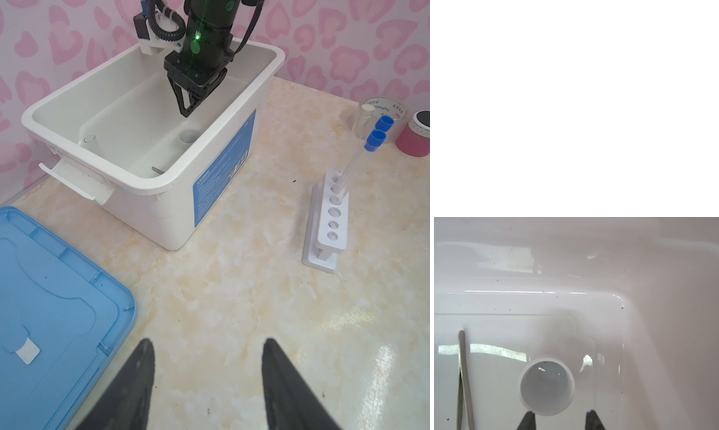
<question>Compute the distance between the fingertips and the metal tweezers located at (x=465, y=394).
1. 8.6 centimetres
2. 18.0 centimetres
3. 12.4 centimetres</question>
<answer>3.</answer>
